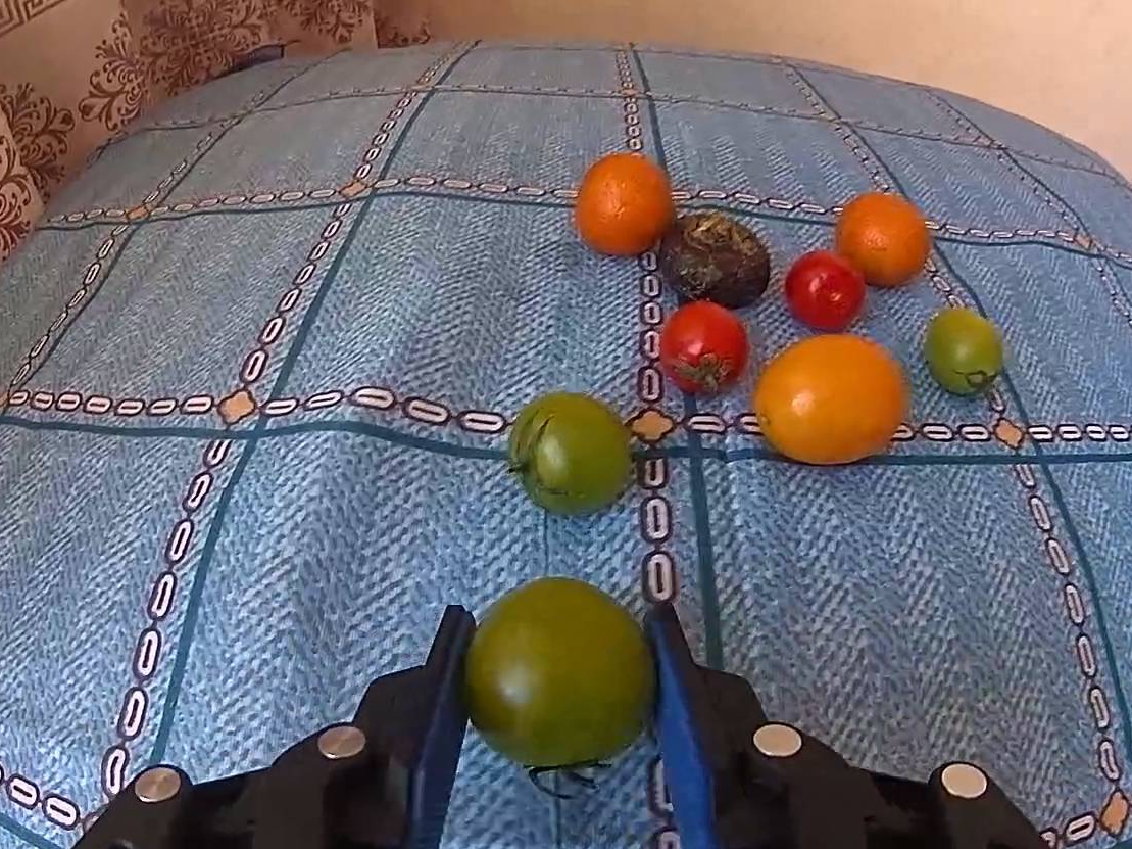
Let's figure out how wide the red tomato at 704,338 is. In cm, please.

roughly 2.6 centimeters

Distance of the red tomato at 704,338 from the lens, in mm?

It's roughly 171 millimeters from the lens.

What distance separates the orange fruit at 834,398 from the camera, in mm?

Estimated at 151 millimeters.

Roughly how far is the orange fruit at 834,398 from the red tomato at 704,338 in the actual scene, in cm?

approx 4.1 centimeters

